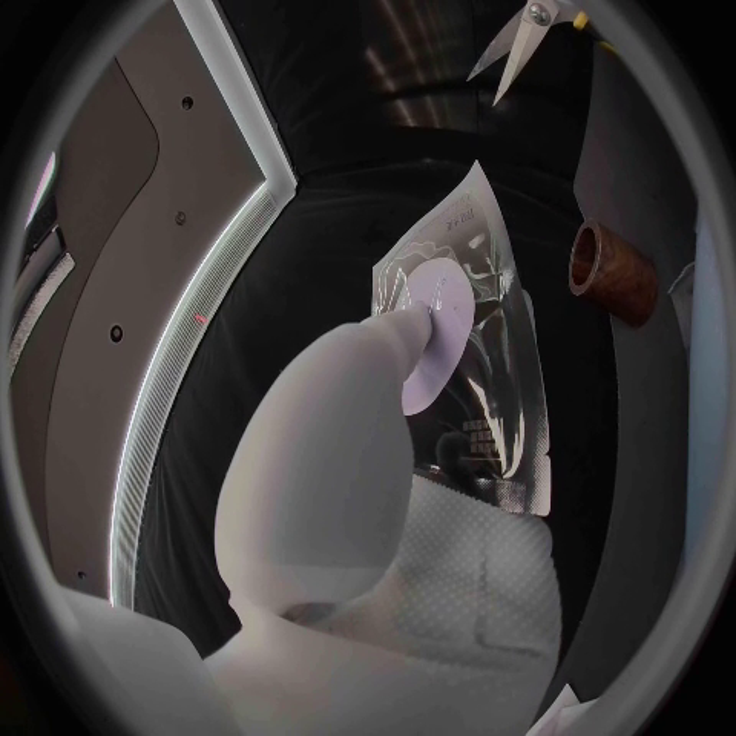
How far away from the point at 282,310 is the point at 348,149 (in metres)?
0.90

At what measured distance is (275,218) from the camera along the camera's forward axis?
1.26 m

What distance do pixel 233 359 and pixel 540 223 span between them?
1.47 meters

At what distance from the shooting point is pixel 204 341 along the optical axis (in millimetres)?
1030

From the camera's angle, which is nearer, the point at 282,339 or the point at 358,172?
the point at 282,339

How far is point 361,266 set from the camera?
823 mm

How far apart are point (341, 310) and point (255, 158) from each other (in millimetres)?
1141

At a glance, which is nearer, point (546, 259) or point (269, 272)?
point (546, 259)

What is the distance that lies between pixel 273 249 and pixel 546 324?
1380 millimetres

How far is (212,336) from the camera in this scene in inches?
40.01

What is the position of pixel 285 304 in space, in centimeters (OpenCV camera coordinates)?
(-38.3, -23.6, 88.5)

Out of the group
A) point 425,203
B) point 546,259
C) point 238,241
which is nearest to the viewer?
point 546,259

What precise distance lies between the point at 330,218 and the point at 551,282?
1.08 metres

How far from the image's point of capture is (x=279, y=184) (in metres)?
1.17

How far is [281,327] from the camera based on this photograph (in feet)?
2.76

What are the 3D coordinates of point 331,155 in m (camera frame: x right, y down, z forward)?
(-0.241, -1.086, 1.044)

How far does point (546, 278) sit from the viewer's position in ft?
1.84

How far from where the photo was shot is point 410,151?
34.94 inches

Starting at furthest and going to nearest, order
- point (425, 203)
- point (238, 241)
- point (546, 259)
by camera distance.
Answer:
point (238, 241) → point (425, 203) → point (546, 259)

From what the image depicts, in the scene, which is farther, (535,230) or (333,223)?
(333,223)

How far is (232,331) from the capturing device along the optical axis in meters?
0.96

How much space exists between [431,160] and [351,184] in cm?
48.8

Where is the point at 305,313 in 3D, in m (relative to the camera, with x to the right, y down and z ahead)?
(-0.265, -0.183, 0.824)
